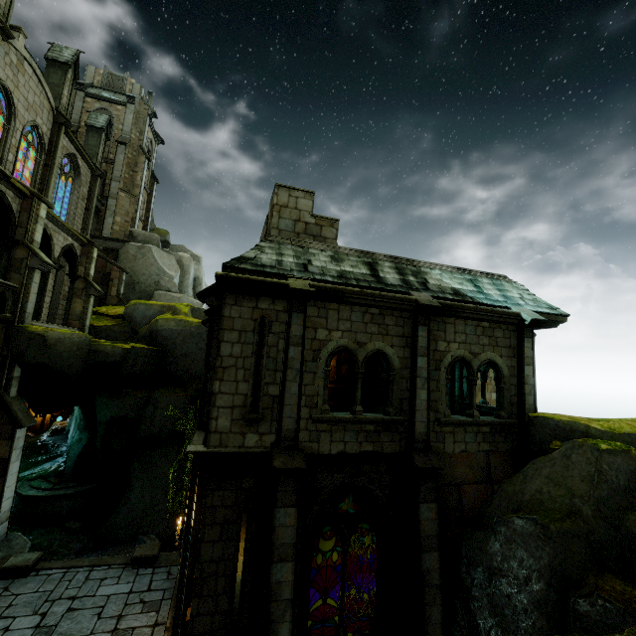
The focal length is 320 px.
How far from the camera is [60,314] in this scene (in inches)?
916

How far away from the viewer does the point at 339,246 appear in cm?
1059

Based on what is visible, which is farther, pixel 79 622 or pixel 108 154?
pixel 108 154

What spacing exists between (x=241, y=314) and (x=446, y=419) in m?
6.44

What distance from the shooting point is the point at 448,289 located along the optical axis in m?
10.4

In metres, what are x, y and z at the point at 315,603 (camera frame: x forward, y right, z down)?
(10.13, -0.08, 9.10)

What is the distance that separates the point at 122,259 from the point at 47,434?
61.3 feet

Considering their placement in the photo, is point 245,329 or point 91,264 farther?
point 91,264

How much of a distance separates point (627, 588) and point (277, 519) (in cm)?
658

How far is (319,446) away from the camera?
8172 mm

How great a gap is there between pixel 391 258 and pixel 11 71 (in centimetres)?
2145

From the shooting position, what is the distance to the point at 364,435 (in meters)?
8.55

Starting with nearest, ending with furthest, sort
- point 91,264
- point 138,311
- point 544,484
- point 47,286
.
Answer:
point 544,484 → point 47,286 → point 91,264 → point 138,311

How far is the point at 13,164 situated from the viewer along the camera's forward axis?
1694 centimetres

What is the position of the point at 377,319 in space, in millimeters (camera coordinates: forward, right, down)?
(9062, 1685, 42)

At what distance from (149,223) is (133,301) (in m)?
16.5

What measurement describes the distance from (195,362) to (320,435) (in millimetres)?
13949

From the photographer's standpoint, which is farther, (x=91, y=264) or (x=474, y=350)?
(x=91, y=264)

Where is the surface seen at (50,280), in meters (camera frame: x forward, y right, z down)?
(16.48, -13.88, -1.93)

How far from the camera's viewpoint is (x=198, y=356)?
19844 millimetres

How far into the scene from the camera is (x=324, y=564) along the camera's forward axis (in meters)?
12.1

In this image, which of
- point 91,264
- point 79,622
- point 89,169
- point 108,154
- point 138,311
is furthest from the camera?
point 108,154

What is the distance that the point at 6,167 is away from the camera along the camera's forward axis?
16.5 meters
